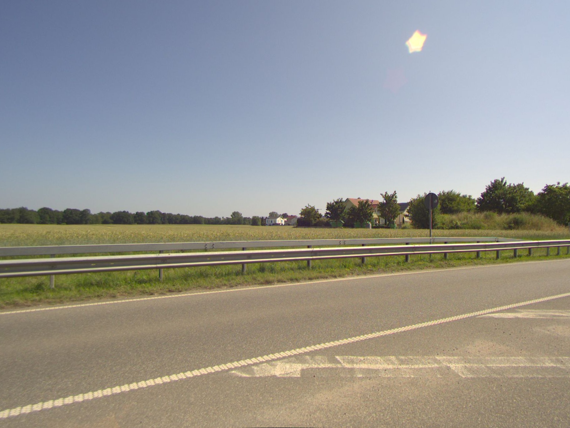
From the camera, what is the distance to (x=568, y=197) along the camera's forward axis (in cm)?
5311

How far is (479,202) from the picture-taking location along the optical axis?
228 ft

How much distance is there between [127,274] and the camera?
795cm

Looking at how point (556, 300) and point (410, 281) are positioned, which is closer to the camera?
point (556, 300)

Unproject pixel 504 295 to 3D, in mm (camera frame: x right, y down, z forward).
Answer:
(4253, 1520, 6812)

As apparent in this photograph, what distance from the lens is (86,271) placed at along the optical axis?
7.53 metres

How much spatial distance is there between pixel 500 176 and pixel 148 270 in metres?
77.5

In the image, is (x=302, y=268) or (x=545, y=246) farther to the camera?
(x=545, y=246)

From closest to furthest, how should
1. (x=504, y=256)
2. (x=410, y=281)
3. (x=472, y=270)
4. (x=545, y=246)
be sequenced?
(x=410, y=281) → (x=472, y=270) → (x=504, y=256) → (x=545, y=246)

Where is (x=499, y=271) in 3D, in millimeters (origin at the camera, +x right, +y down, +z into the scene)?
(6124, 1566, 10017)

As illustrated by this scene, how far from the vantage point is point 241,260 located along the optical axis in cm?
869

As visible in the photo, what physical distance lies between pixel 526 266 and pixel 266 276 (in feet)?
28.2

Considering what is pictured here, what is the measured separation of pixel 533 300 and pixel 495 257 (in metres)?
7.80

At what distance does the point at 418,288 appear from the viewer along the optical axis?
7.35 metres

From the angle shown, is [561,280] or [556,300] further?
[561,280]

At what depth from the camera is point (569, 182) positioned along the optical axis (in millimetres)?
53827

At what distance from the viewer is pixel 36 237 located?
12.7 m

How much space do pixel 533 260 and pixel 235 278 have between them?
11514mm

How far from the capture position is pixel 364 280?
323 inches

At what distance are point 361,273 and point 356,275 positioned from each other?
38cm

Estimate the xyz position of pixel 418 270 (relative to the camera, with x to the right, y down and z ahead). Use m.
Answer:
(3.73, 1.53, 9.78)

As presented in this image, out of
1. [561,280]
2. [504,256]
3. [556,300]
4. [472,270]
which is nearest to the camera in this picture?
[556,300]

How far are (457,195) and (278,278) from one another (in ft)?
259
